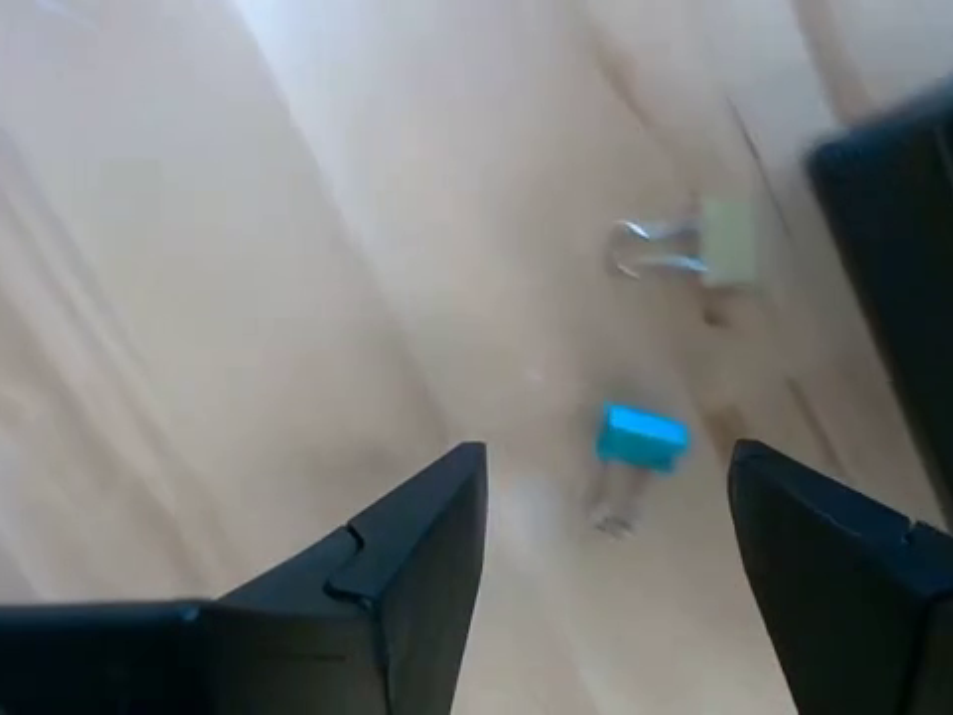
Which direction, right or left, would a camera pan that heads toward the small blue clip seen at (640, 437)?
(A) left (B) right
B
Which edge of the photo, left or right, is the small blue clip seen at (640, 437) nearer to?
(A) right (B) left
A
